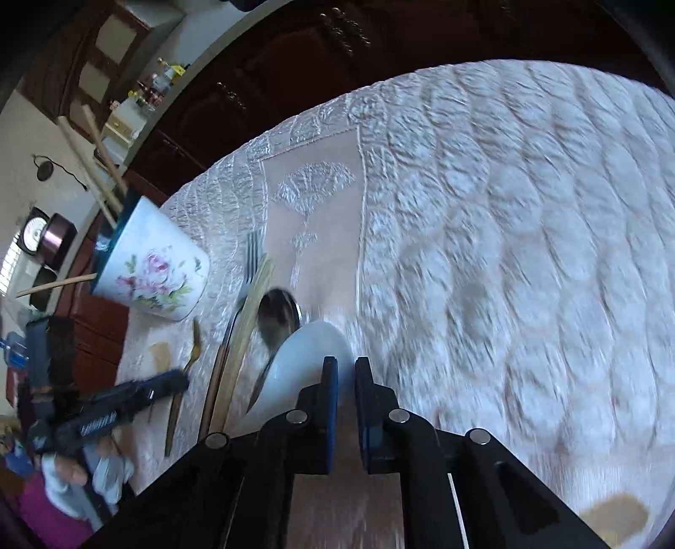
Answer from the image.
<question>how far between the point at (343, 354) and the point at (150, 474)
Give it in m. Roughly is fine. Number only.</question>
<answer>0.27</answer>
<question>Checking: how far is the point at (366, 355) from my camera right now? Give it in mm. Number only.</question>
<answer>129</answer>
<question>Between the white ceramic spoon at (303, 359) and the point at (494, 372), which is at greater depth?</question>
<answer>white ceramic spoon at (303, 359)</answer>
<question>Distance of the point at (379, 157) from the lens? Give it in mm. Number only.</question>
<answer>152</answer>
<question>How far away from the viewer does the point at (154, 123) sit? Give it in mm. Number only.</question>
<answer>649</answer>
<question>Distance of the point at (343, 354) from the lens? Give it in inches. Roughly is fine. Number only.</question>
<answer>5</answer>
